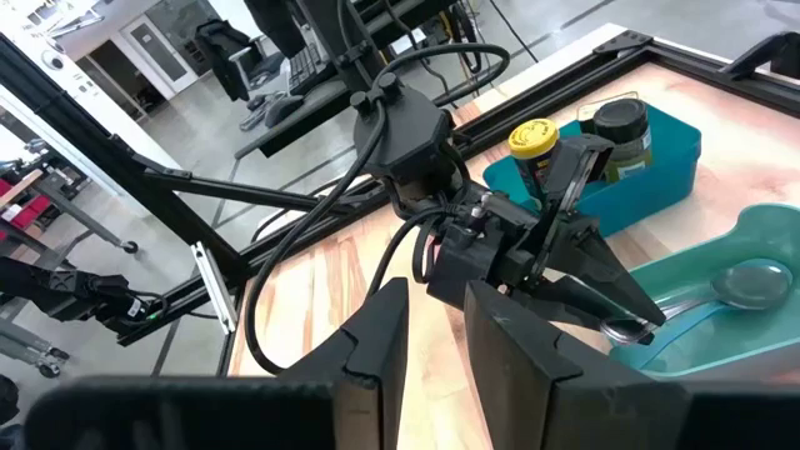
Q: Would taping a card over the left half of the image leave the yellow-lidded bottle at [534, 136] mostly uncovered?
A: yes
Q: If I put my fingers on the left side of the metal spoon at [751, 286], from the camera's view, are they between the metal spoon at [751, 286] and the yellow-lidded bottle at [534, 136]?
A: yes
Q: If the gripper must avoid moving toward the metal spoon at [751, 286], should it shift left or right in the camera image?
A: left
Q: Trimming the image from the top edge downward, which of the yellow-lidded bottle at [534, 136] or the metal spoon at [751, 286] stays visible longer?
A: the metal spoon
